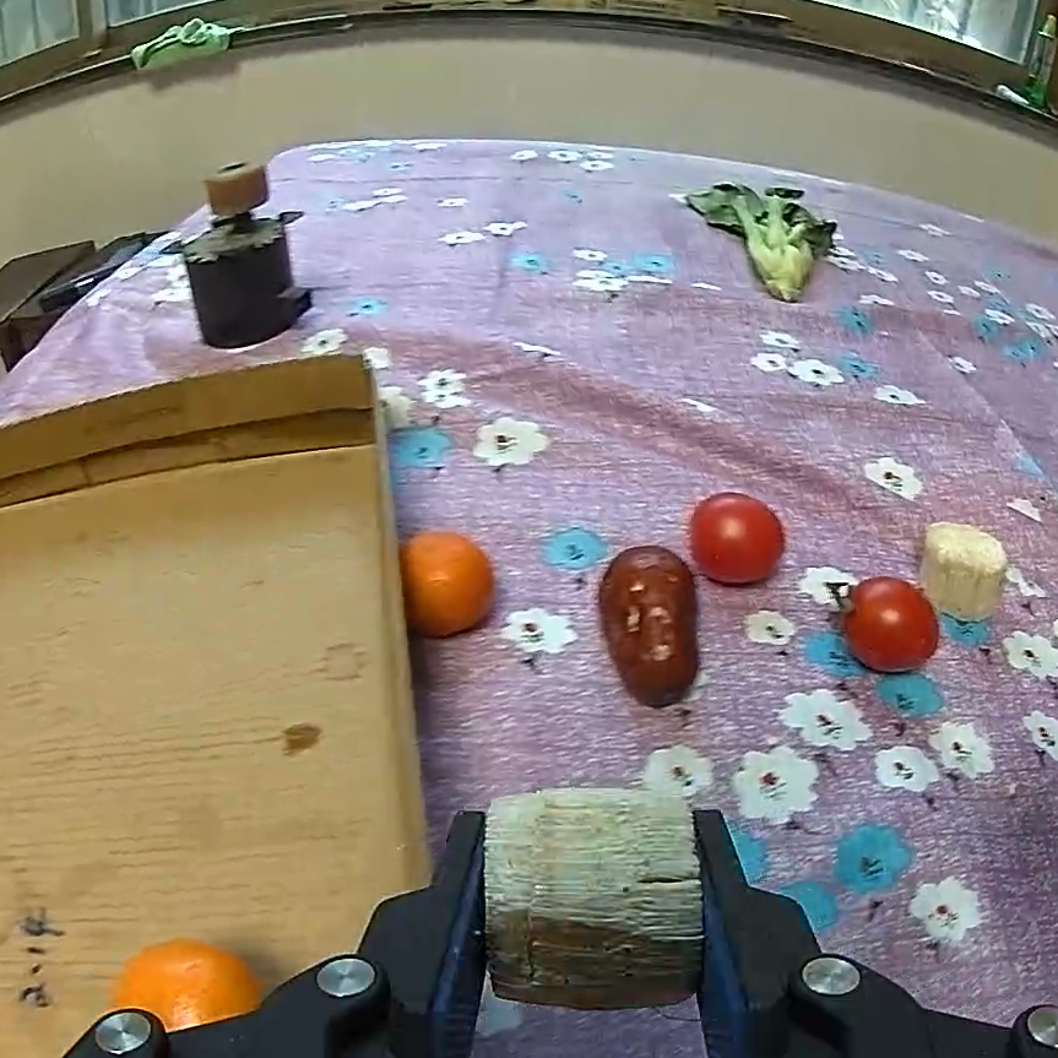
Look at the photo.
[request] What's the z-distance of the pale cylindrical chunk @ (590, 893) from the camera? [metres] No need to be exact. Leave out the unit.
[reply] 0.10
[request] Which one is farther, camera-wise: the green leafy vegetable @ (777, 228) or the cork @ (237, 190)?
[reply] green leafy vegetable
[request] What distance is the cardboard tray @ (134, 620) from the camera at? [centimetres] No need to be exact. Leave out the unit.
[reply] 22
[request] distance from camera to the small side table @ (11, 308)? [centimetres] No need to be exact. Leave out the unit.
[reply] 100
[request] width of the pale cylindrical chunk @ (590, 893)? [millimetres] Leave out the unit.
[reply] 29
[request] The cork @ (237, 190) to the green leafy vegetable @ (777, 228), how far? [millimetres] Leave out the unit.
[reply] 329
